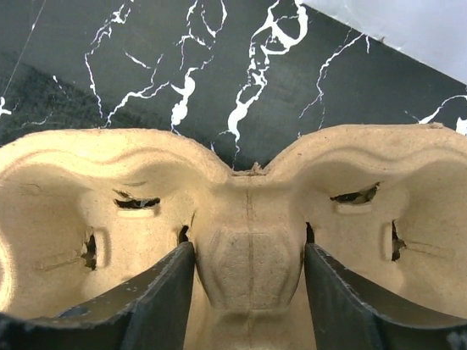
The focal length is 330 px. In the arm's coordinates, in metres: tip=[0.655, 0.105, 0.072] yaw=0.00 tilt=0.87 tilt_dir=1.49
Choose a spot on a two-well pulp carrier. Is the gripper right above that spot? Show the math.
Two-well pulp carrier: at (249, 191)
Going straight down, the gripper lands at: (248, 250)
Error right in the image ≈ -0.001 m
Error up in the image ≈ 0.025 m
Image right, in the arm's axes = (cos(yaw), sin(yaw)) = (cos(0.00), sin(0.00)) = (1.000, 0.000)
Image up, in the arm's axes = (-sin(yaw), cos(yaw)) = (0.000, 1.000)
Move = error right * image right + error up * image up = -0.001 * (1.000, 0.000) + 0.025 * (0.000, 1.000) = (-0.001, 0.025) m
New position = tip + move = (0.655, 0.105) + (-0.001, 0.025) = (0.654, 0.130) m
Length of the move = sqrt((-0.001)^2 + 0.025^2) = 0.025 m
Lined up (within 0.02 m)? 0.025 >= 0.02, so no
